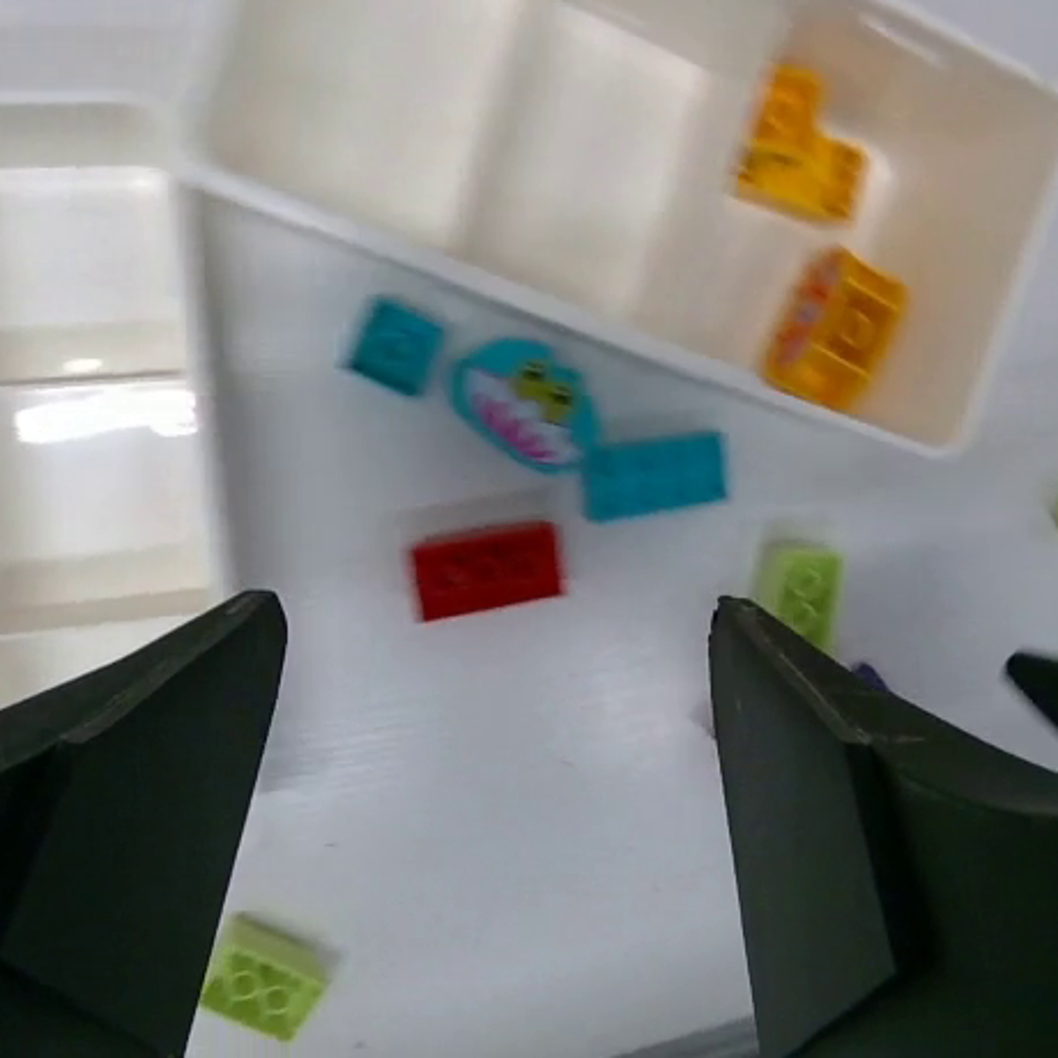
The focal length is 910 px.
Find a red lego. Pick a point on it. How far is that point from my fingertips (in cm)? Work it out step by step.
Where the fingertips would meet: at (480, 615), depth ~ 14.9 cm
Red lego: at (484, 569), depth ~ 37.6 cm
Forward = object depth - fingertip depth = 37.6 - 14.9 = 22.7 cm
Right of the fingertips ~ -0.8 cm
Down from the fingertips ~ 0.6 cm
Distance = sqrt(forward**2 + right**2 + down**2) = sqrt(22.7**2 + (-0.8)**2 + 0.6**2) = 22.7 cm
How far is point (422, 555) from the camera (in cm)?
36.8
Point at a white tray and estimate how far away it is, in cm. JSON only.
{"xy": [514, 125], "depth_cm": 36.4}
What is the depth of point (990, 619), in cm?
46.2
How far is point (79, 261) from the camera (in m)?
0.34
